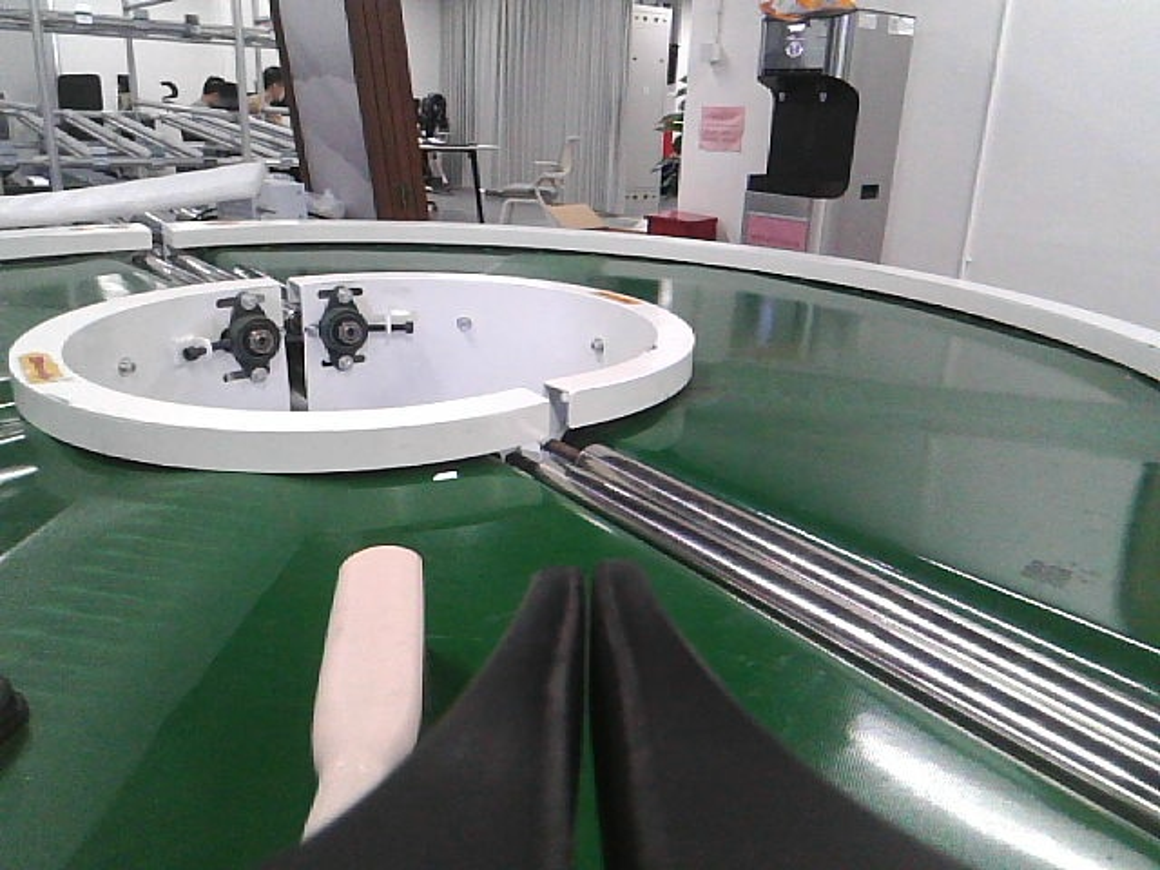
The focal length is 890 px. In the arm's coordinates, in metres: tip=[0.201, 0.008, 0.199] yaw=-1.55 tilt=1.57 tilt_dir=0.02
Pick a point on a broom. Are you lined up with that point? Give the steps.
Broom: pixel (372, 673)
Spot straight below the gripper: below the picture
Gap right in the picture ≈ -0.068 m
Gap up in the picture ≈ 0.168 m
Picture right, in the arm's axes = (cos(yaw), sin(yaw)) = (cos(-1.55), sin(-1.55)) = (0.021, -1.000)
Picture up, in the arm's axes = (-sin(yaw), cos(yaw)) = (1.000, 0.021)
Move = gap right × picture right + gap up × picture up = -0.068 × (0.021, -1.000) + 0.168 × (1.000, 0.021) = (0.167, 0.072) m
New position = tip + move = (0.201, 0.008) + (0.167, 0.072) = (0.368, 0.080) m
Distance to move = √(0.167² + 0.072²) = 0.182 m
Lined up (within 0.02 m)? 0.182 ≥ 0.02, so no
